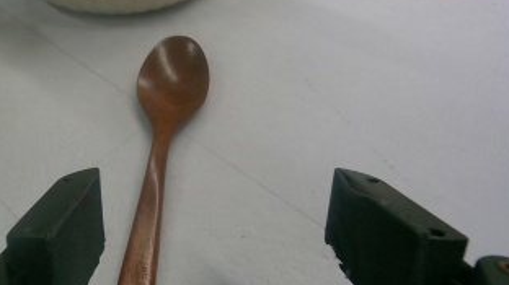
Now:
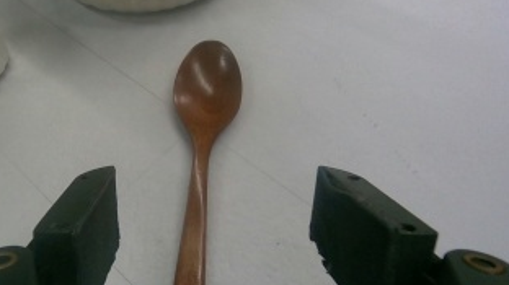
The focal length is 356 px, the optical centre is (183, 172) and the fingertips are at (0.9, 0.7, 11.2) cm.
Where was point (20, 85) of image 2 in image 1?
out of view
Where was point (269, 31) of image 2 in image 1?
[240, 36]
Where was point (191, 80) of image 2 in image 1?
[155, 69]
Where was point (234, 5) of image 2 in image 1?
[206, 13]
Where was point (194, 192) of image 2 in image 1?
[149, 180]
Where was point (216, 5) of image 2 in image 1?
[187, 12]
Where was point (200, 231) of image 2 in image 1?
[154, 220]
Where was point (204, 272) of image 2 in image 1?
[156, 266]
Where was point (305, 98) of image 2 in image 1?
[276, 95]
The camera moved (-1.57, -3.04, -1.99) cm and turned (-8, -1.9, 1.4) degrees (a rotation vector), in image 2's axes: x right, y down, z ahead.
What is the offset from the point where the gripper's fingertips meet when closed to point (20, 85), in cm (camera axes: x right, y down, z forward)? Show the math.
In image 1: out of view, so can't triangulate
Depth by eye ≈ 23.8 cm
Right of the camera = (x - centre x) * depth / focal length = (20 - 183) * 23.8 / 356 = -10.9 cm
Down from the camera = (y - centre y) * depth / focal length = (85 - 172) * 23.8 / 356 = -5.8 cm
From the fingertips = (right, down, depth) - fingertips = (-10.9, -5.8, 23.8) - (0.9, 0.7, 11.2) = (-11.8, -6.5, 12.6) cm
Is that point where the fingertips would close? no
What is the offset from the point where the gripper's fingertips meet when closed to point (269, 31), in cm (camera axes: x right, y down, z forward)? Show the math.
In image 1: (240, 36)
Lens distortion: small
Without the rotation = (240, 36) rotated by (8, 1.9, -1.4) degrees = (252, -27)
Disparity in y = -27 - 31 = -58 px
Pixels from centre = -27 - 172 = -199 px
Depth = (focal length * move down - pixels from centre * move ahead) / disparity = (356 * (-3.04) - (-199) * (-1.99)) / (-58) = (-1082.24 - 396.01) / (-58) = -1478.25 / (-58) = 25.5 cm
Right of the camera = (x - centre x) * depth / focal length = (269 - 183) * 25.5 / 356 = 6.2 cm
Down from the camera = (y - centre y) * depth / focal length = (31 - 172) * 25.5 / 356 = -10.1 cm
From the fingertips = (right, down, depth) - fingertips = (6.2, -10.1, 25.5) - (0.9, 0.7, 11.2) = (5.3, -10.8, 14.3) cm
Is that point where the fingertips would close? no
